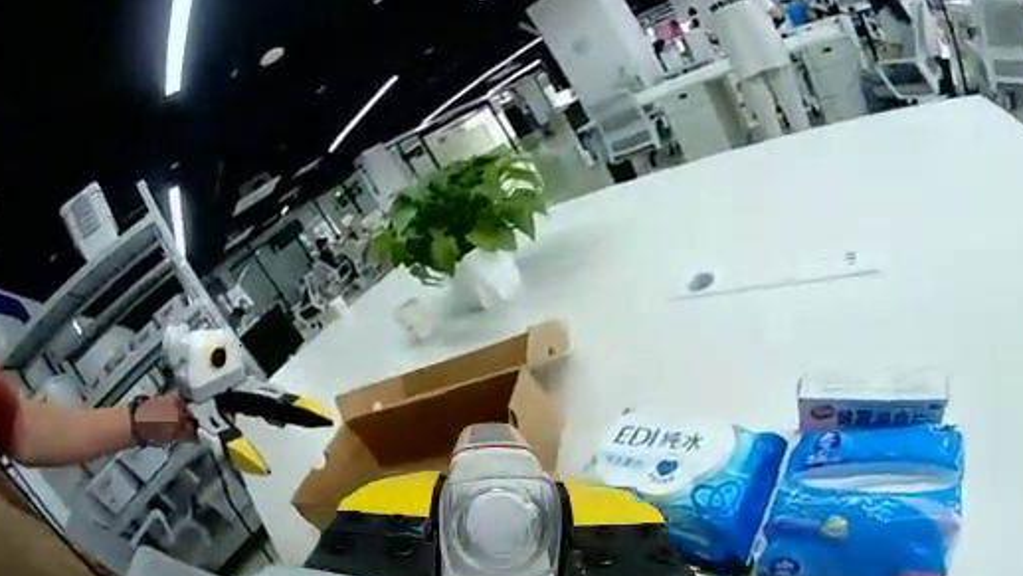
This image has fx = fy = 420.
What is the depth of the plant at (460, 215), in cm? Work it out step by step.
Physical size ~ 36.8 cm
Edges: (376, 255), (541, 179)
Size in the image = sqrt((541 - 376)**2 + (255 - 179)**2) = 182 px
Distance = focal length * physical size / size in the image = 420 * 36.8 / 182 = 84.9 cm
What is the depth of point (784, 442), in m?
0.225
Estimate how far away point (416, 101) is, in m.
5.377
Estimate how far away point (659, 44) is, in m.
4.874
